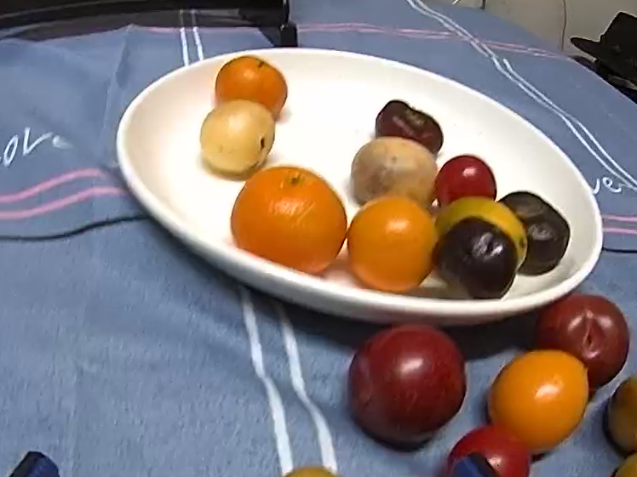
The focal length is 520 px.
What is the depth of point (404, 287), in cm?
19.5
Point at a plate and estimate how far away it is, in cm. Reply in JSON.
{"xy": [339, 92], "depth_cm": 33.4}
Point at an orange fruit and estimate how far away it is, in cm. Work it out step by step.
Location: (287, 218)
Edges: (237, 196), (345, 235)
Size in pixels = √((345 − 237)² + (235 − 196)²) = 115 px
Actual size ≈ 4.3 cm
Depth = focal length × actual size ÷ size in pixels = 520 × 4.3 ÷ 115 = 19.4 cm
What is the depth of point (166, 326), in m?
0.194
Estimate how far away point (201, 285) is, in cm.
20.7
